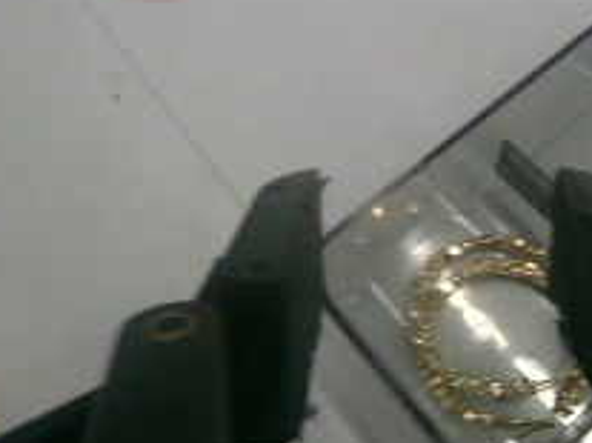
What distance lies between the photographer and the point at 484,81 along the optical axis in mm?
185

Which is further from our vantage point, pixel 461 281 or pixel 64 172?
pixel 64 172

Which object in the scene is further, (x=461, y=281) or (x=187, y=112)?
(x=187, y=112)

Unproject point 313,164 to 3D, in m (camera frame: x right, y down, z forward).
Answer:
(0.006, -0.017, 0.185)

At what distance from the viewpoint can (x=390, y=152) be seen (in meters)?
0.182

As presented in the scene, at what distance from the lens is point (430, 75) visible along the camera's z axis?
190 mm

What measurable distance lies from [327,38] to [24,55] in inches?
4.08

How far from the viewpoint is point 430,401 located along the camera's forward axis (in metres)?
0.152

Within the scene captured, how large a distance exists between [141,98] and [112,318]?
7.1 cm

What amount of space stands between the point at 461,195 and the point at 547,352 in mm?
45

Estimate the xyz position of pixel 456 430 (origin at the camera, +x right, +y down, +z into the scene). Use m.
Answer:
(0.039, 0.050, 0.148)

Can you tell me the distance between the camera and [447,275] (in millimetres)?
161

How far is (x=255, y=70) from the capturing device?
0.202 meters

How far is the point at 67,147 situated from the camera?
20.4 cm

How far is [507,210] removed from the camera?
16.3cm

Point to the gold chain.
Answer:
(487, 327)

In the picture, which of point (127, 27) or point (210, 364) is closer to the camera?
point (210, 364)

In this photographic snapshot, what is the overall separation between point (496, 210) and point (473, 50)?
0.192ft
